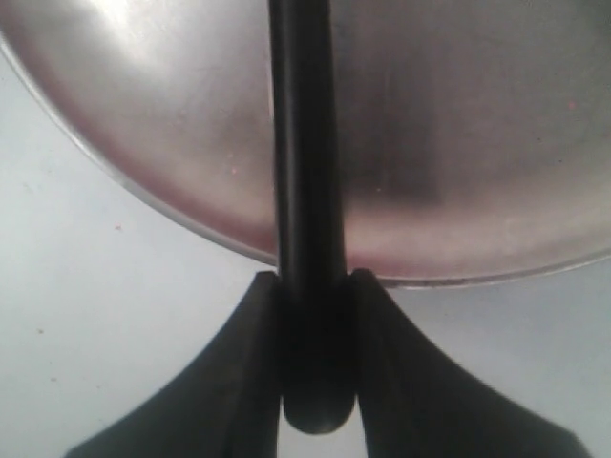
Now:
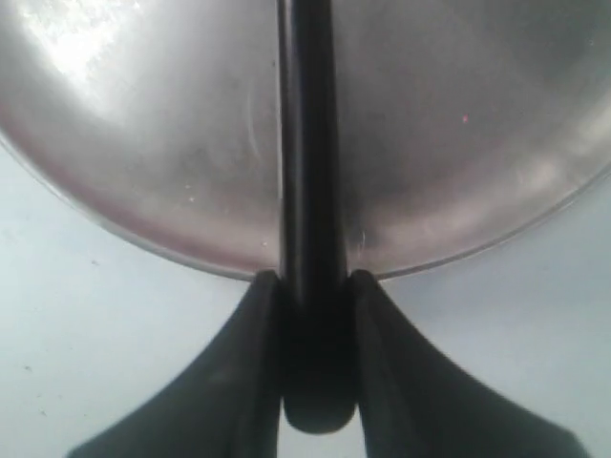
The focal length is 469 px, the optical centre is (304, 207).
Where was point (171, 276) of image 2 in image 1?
[201, 251]
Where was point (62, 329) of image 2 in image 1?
[79, 296]
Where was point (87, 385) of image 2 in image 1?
[102, 357]
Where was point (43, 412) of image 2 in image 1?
[54, 380]
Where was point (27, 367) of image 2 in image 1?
[40, 332]
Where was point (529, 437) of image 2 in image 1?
on the gripper
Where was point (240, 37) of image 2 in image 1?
out of view
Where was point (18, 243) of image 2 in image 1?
[38, 199]
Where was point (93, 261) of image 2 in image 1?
[117, 227]
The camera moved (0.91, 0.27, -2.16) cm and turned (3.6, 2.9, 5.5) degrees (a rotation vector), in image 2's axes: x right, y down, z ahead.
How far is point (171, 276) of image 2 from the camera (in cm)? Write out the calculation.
In image 1: (201, 251)
Lens distortion: small
With the camera's turn undone = (201, 251) rotated by (-3.6, -2.9, -5.5) degrees = (181, 293)
Shift in y = 293 - 276 = 17 px
Pixels from centre = 293 - 207 = 86 px
Depth = (focal length * move down - pixels from centre * move ahead) / shift = (469 * 0.27 - 86 * (-2.16)) / 17 = (126.63 - (-185.76)) / 17 = 312.39 / 17 = 18.4 cm
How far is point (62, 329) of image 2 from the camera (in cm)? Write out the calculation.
In image 1: (79, 296)
Lens distortion: small
With the camera's turn undone = (79, 296) rotated by (-3.6, -2.9, -5.5) degrees = (57, 353)
Shift in y = 353 - 329 = 24 px
Pixels from centre = 353 - 207 = 146 px
Depth = (focal length * move down - pixels from centre * move ahead) / shift = (469 * 0.27 - 146 * (-2.16)) / 24 = (126.63 - (-315.36)) / 24 = 441.99 / 24 = 18.4 cm
